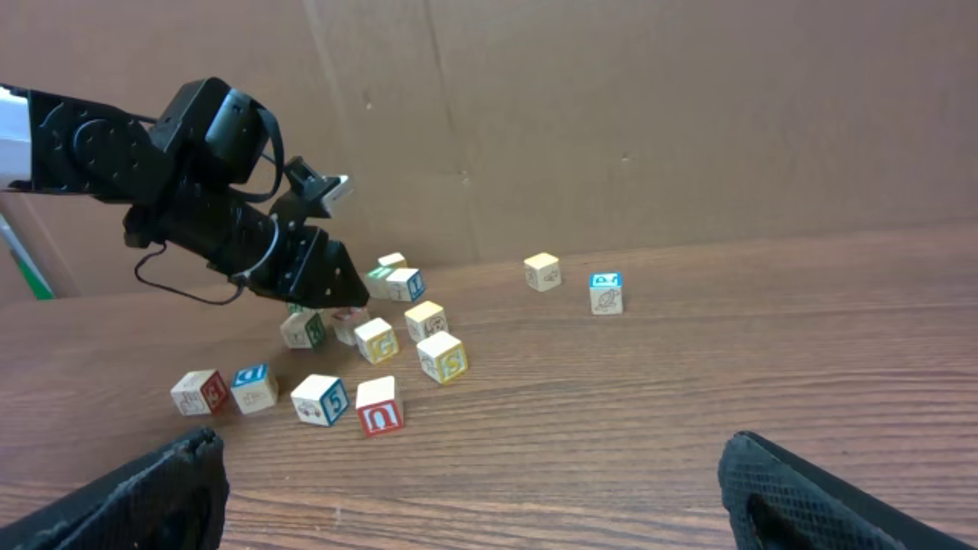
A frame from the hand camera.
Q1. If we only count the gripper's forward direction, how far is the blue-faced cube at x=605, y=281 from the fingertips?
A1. I'd say 36.2 centimeters.

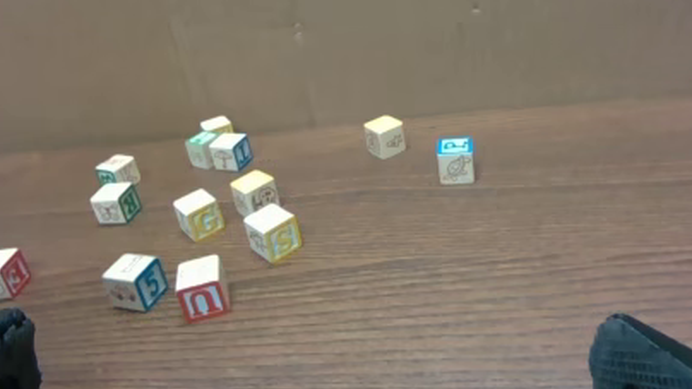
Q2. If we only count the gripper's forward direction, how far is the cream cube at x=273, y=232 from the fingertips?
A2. I'd say 28.3 centimeters.

